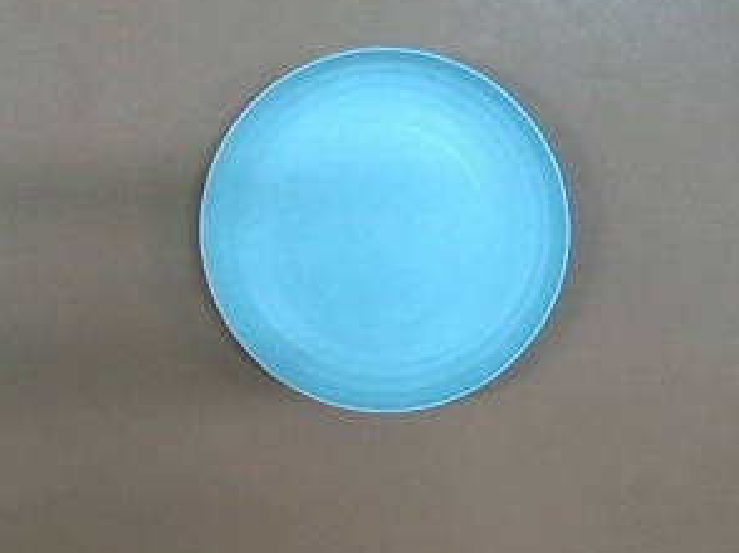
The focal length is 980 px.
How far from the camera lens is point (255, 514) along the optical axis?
22.99 inches

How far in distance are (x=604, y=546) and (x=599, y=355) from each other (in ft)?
0.39

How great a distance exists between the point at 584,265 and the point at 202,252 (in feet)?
0.69

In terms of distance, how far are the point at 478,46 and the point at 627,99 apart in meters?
0.09

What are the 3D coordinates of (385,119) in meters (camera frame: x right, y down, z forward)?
(0.009, -0.085, 0.529)

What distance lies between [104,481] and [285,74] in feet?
0.87

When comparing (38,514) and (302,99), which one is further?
(38,514)

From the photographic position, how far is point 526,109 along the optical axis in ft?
1.73

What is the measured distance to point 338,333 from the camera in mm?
550

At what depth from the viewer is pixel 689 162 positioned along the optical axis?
0.53 metres

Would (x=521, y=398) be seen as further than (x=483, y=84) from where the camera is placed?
Yes

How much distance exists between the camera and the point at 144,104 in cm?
53.6

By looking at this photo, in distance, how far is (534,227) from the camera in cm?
53.2

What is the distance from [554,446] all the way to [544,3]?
0.820 feet

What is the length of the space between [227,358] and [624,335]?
0.747 ft

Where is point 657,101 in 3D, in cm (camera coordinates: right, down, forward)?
(15.5, -9.4, 52.3)

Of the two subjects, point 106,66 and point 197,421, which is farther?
point 197,421

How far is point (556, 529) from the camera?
578mm

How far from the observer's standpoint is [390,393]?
1.795ft

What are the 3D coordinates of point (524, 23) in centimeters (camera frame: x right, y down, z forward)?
(8.2, -13.4, 51.8)

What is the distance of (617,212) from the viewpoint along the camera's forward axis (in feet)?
1.76
